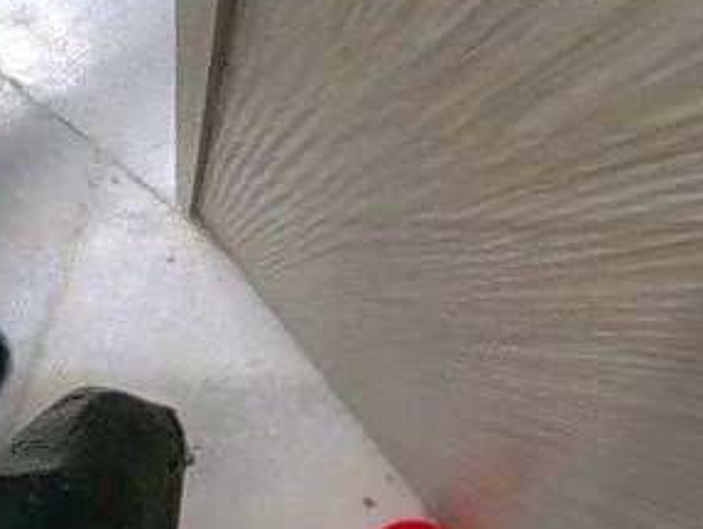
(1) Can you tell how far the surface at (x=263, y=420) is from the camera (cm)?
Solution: approx. 64.3 cm
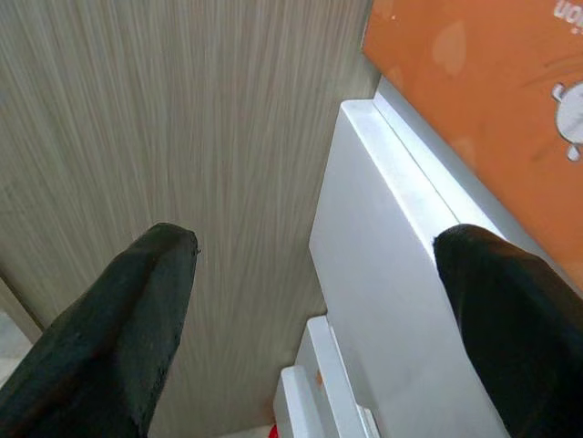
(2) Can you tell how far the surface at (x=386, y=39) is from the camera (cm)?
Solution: approx. 18.7 cm
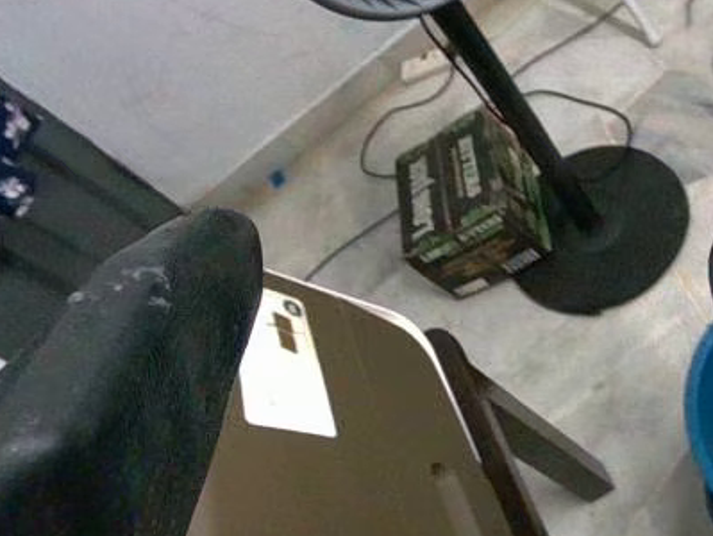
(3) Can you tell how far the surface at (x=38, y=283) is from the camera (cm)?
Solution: approx. 110.2 cm
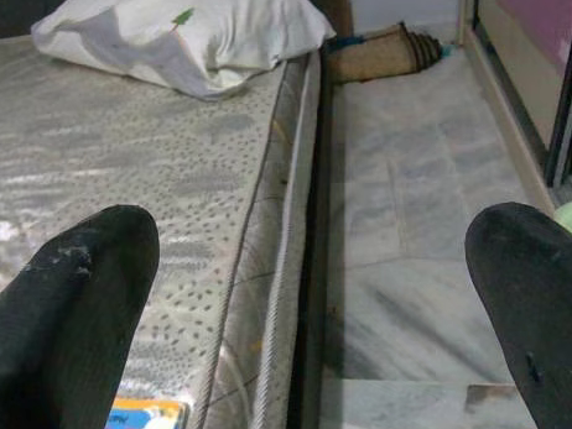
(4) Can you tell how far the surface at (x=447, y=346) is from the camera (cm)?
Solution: approx. 90.9 cm
